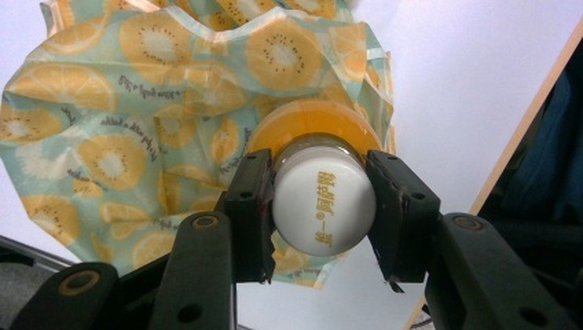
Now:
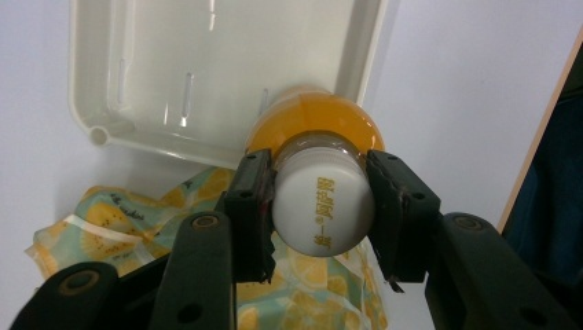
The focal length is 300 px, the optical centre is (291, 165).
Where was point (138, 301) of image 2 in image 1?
on the gripper
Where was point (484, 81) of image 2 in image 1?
out of view
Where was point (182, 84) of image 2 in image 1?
out of view
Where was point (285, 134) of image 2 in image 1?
moved
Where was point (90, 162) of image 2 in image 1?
out of view
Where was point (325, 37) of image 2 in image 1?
out of view
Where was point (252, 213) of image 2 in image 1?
on the gripper
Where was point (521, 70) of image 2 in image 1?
out of view
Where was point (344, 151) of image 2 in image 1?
moved
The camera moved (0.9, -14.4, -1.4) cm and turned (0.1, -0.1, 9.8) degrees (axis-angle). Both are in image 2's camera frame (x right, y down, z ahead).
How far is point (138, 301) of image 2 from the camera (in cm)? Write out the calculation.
Match in image 1: it moves with the camera, so can't triangulate
Depth by eye ≈ 6.5 cm
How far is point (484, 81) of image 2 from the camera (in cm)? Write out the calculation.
Match in image 1: out of view, so can't triangulate
Depth by eye ≈ 24.0 cm
